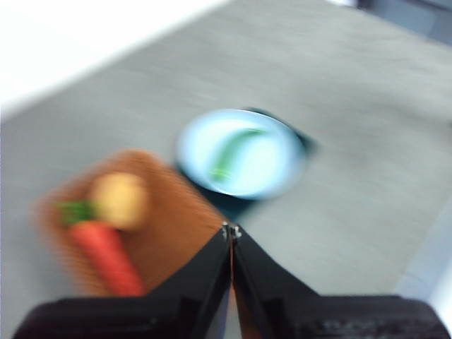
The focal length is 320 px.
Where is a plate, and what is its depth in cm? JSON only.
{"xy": [275, 173], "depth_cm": 58.0}
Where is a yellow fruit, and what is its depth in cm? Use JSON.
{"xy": [119, 201], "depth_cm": 47.3}
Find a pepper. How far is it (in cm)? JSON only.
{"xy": [225, 153], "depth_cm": 61.1}
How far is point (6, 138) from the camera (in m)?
0.649
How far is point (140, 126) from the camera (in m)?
0.666
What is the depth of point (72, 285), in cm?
46.8
